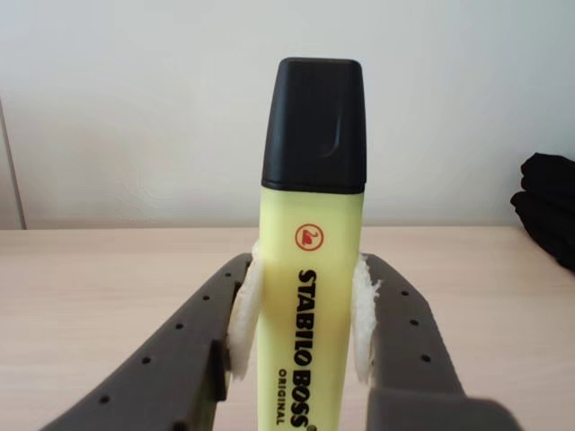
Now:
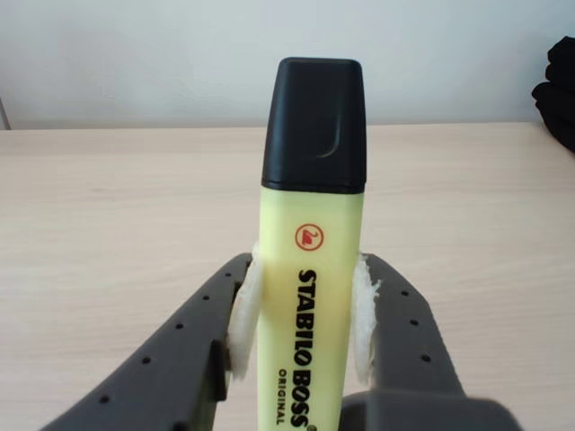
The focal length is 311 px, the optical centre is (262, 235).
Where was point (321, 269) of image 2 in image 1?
moved
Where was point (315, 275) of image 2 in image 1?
moved
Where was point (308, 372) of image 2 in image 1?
moved
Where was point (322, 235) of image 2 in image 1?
moved
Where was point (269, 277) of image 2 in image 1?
moved
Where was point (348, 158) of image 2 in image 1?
on the gripper
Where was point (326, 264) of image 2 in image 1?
moved
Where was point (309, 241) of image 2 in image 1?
moved
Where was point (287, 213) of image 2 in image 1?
moved
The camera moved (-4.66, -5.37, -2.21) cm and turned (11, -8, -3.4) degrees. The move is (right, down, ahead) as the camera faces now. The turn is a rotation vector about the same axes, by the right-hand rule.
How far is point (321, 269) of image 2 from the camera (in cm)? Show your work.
Same point in image 1: it moved, so can't triangulate
Depth by eye ≈ 10.4 cm
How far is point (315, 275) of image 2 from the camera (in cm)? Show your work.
Same point in image 1: it moved, so can't triangulate
Depth by eye ≈ 10.5 cm
